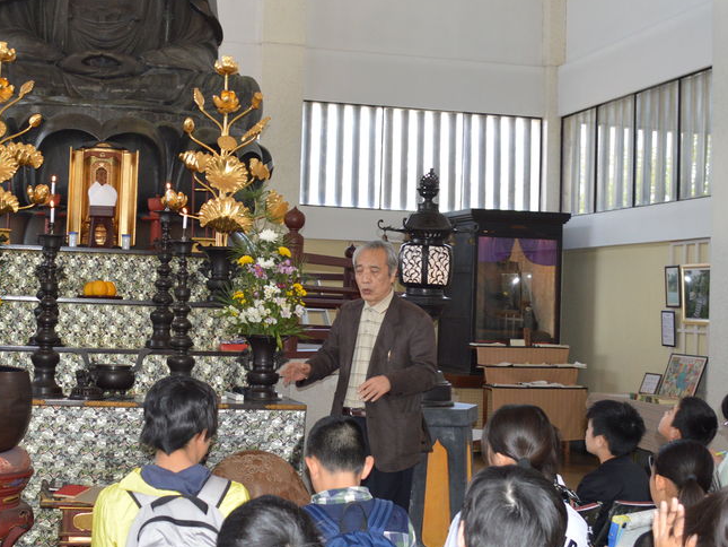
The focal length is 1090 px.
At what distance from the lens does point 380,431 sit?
4.50 m

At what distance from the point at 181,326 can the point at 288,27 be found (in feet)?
22.6

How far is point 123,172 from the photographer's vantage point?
697 cm

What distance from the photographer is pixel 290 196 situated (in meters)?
11.8

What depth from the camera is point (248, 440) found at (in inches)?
203

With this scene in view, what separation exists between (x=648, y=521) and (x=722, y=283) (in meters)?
7.23

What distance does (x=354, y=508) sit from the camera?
2.46 meters

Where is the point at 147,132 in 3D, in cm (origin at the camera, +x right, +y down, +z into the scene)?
(-151, -98, 748)

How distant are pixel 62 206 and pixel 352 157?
5.84 metres

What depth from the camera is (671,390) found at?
10.5 meters

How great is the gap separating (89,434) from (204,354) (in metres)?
1.21

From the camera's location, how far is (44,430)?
483 centimetres

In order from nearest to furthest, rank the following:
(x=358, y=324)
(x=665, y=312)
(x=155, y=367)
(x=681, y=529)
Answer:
1. (x=681, y=529)
2. (x=358, y=324)
3. (x=155, y=367)
4. (x=665, y=312)

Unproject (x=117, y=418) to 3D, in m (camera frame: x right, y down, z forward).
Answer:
(-1.12, 0.66, 4.93)

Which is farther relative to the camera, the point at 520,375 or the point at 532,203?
the point at 532,203

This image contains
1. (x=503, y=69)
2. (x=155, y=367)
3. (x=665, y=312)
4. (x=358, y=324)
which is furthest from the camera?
(x=503, y=69)

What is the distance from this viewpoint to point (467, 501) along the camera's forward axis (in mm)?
1904

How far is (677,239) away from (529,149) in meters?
2.95

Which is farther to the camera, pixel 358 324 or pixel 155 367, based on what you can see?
pixel 155 367

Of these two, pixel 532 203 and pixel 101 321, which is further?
pixel 532 203

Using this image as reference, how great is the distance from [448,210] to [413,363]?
27.2 ft

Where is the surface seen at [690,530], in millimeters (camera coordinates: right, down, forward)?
(640, 507, 2272)

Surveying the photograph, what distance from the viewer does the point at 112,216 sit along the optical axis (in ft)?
22.7
